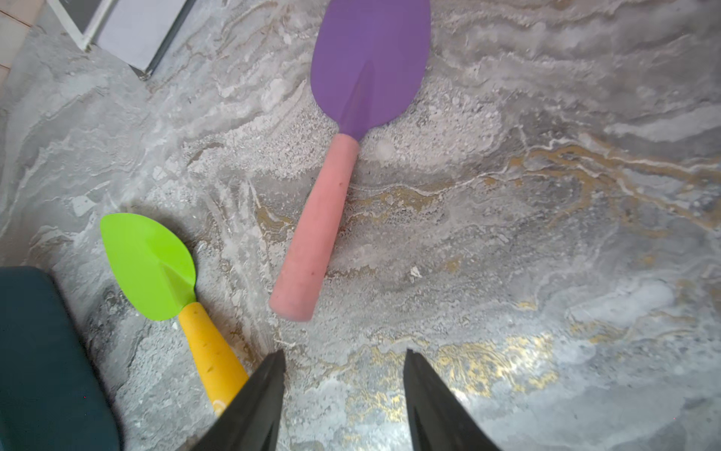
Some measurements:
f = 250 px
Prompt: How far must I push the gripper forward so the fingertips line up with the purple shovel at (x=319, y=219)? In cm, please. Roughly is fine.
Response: The along-axis distance from the fingertips to the purple shovel at (x=319, y=219) works out to 7 cm.

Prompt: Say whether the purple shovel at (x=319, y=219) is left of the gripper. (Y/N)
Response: Y

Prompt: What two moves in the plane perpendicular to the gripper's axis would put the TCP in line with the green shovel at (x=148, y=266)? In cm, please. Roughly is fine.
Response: The in-plane displacement from the gripper axis to the green shovel at (x=148, y=266) amounts to 17 cm left and 4 cm down.

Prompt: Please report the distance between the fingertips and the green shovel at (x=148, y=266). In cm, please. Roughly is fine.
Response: Straight-line range from the fingertips to the green shovel at (x=148, y=266): 21 cm.

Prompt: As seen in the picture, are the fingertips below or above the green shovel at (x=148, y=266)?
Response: The fingertips appear below the green shovel at (x=148, y=266) in the picture.

